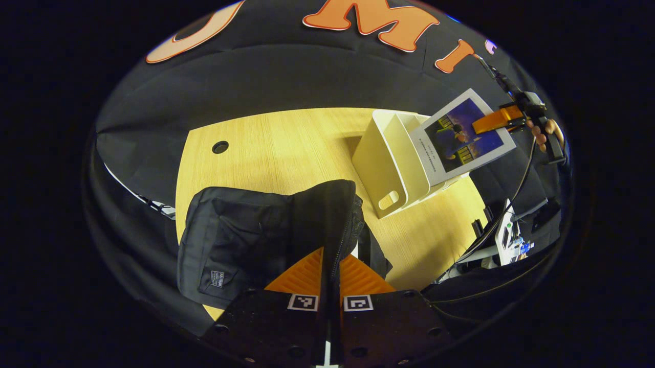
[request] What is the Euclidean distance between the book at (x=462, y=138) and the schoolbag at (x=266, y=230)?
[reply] ~480mm.
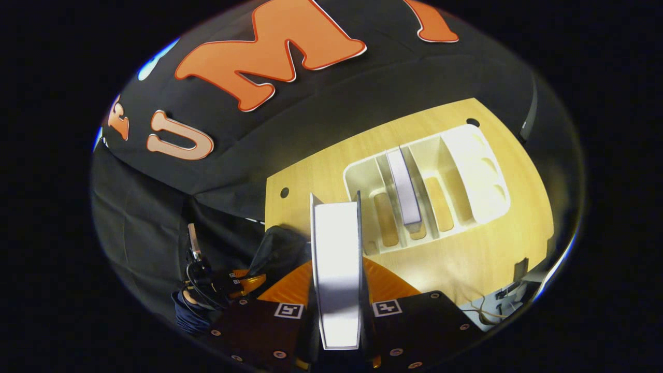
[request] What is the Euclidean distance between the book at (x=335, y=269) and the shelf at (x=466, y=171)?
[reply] ~360mm.
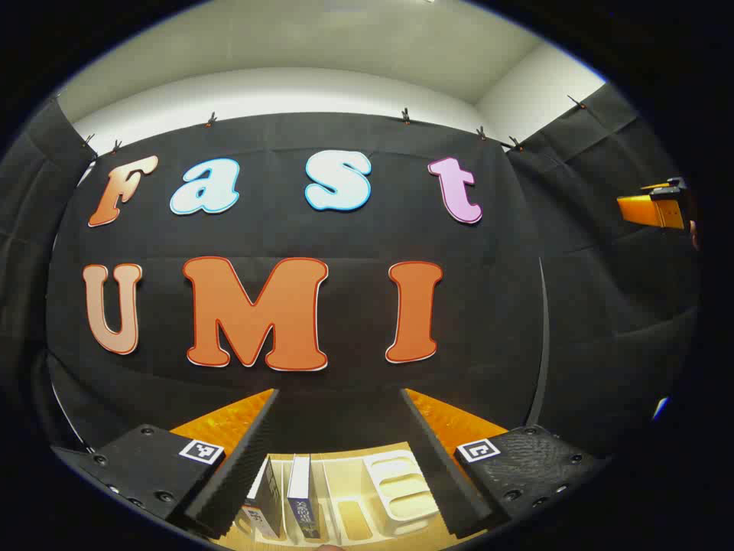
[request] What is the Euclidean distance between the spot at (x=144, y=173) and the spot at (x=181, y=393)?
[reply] ~833mm.
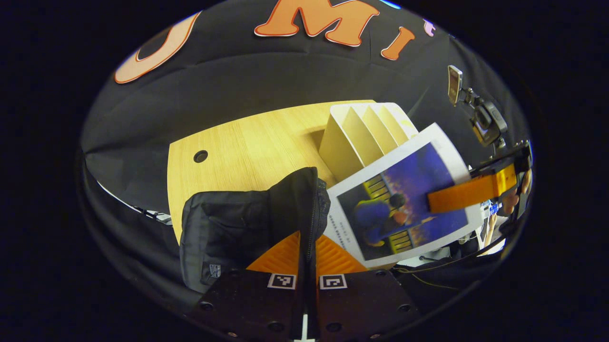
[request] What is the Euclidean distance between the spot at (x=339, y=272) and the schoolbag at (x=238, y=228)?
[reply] ~306mm.
